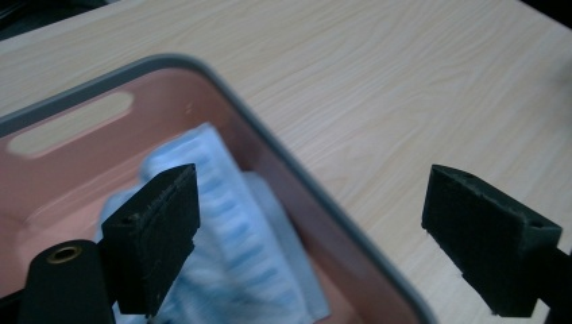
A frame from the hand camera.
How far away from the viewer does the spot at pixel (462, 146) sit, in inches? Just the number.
12
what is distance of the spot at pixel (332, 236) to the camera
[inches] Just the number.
7
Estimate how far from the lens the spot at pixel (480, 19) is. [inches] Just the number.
17
